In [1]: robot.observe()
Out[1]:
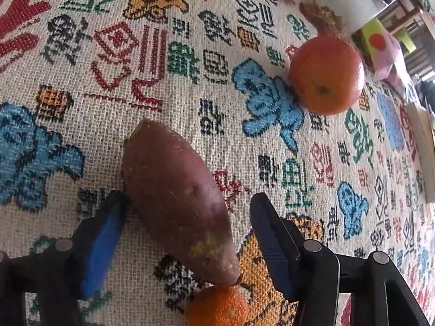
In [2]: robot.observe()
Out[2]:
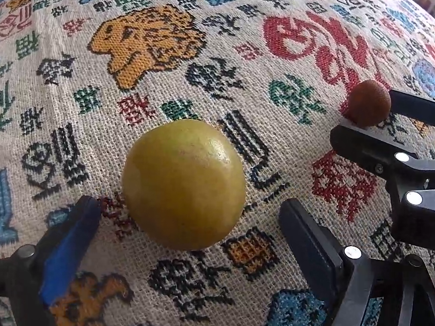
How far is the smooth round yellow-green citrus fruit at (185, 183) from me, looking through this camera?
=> That's 81 millimetres.
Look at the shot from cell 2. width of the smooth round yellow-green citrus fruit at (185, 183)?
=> It measures about 47 millimetres.
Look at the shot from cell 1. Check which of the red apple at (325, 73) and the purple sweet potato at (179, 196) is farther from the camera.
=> The red apple is further away.
